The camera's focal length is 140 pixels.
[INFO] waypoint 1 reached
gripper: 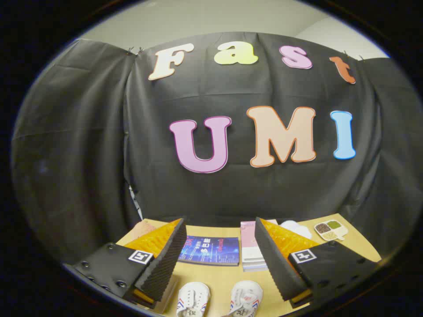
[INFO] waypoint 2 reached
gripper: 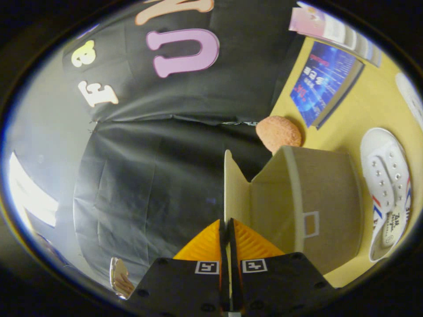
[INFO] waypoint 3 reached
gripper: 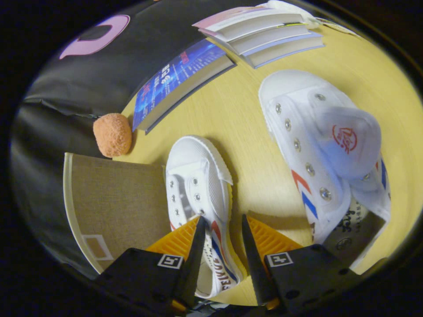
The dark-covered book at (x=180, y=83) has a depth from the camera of 214 mm.
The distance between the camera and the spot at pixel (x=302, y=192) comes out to 87 mm.
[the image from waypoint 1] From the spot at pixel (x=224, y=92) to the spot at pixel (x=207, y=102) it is 96 mm.
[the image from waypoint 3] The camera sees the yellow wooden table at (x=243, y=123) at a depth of 174 mm.
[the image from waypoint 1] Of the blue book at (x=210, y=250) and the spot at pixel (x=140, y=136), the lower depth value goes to the blue book at (x=210, y=250).
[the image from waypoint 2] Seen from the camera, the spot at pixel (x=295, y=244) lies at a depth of 124 mm.
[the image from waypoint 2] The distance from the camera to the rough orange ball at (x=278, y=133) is 387 mm.
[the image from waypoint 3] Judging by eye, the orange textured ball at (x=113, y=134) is 304 mm from the camera.
